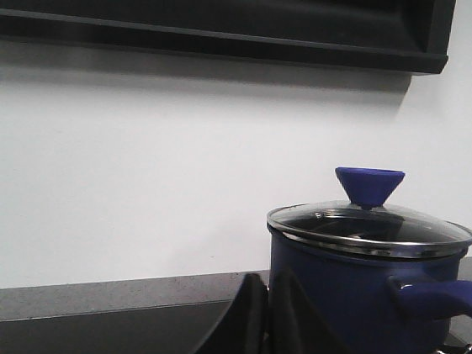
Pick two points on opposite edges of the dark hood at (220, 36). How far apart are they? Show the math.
Physical span: about 52.2 cm
Edge pixels: (17, 36), (449, 36)
Span in pixels = 449 - 17 = 432 px
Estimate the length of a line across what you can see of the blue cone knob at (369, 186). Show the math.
Physical span: about 3.5 cm
Edge pixels: (368, 209), (370, 168)
Span in pixels = sqrt((370 - 368)^2 + (209 - 168)^2) = 41 px
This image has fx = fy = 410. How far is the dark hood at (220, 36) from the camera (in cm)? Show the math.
Distance = focal length * physical span / span in pixels = 410 * 52.2 / 432 = 49.5 cm
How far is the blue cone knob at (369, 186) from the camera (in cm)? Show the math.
Distance = focal length * physical span / span in pixels = 410 * 3.5 / 41 = 35.0 cm
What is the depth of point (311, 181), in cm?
62.2
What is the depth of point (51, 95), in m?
0.51
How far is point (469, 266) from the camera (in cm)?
67.2
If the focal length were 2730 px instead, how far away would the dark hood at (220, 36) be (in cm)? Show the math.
Distance = focal length * physical span / span in pixels = 2730 * 52.2 / 432 = 329.9 cm
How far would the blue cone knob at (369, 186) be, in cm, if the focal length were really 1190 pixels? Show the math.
Distance = focal length * physical span / span in pixels = 1190 * 3.5 / 41 = 101.6 cm
